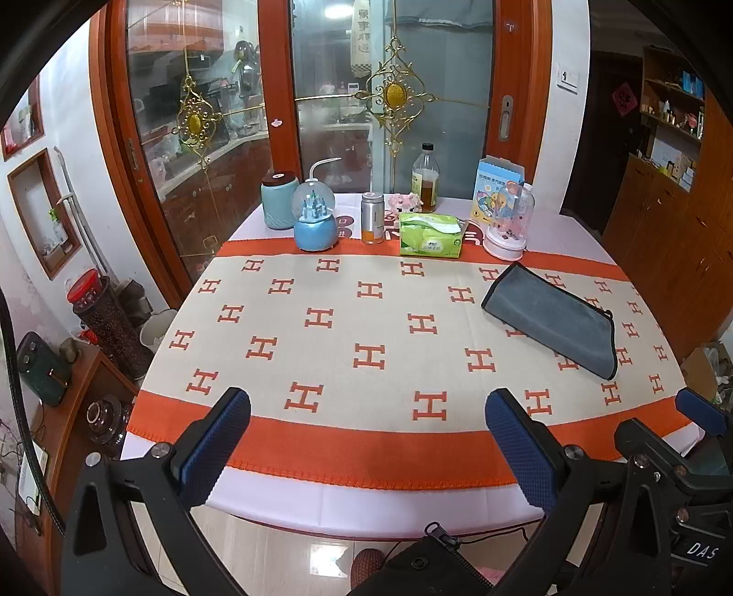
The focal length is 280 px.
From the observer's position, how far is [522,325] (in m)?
0.441

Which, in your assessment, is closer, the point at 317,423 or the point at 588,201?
the point at 317,423

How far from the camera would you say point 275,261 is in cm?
60.0

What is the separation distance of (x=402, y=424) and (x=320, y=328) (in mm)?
207

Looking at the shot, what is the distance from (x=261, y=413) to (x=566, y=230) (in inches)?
38.92

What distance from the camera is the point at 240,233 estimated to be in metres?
0.702

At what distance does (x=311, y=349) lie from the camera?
1.424 feet

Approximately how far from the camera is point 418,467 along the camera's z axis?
0.303 m

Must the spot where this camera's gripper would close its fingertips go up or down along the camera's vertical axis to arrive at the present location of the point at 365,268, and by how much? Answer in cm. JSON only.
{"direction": "up", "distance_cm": 12.0}

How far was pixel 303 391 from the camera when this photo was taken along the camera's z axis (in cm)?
38.1

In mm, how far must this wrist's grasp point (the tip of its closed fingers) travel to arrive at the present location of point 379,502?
238

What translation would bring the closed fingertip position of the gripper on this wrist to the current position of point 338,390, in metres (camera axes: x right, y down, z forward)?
(-0.037, 0.077, 0.253)

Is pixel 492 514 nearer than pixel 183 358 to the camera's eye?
Yes

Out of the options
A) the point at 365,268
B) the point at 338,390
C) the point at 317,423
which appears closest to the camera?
the point at 317,423

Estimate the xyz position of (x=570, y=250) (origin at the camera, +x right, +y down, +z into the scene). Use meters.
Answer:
(0.600, -0.176, 0.652)

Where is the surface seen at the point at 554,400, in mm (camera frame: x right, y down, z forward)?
(294, 140, 350)

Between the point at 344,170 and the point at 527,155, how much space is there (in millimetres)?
621

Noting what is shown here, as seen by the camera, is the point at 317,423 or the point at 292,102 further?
the point at 292,102

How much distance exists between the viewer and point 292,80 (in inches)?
24.44

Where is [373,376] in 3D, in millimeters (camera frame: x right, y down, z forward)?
(12, 94, 399)

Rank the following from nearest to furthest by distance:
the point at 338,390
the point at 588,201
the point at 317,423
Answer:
the point at 317,423 < the point at 338,390 < the point at 588,201

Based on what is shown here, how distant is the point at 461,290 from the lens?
526 millimetres

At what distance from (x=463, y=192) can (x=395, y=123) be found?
34.3 centimetres

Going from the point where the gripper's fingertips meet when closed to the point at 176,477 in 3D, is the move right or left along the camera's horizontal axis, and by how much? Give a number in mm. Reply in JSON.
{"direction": "left", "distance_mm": 55}

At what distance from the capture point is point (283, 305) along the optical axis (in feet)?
1.651

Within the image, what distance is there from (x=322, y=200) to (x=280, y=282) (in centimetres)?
19.9

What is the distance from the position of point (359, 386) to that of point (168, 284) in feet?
4.286
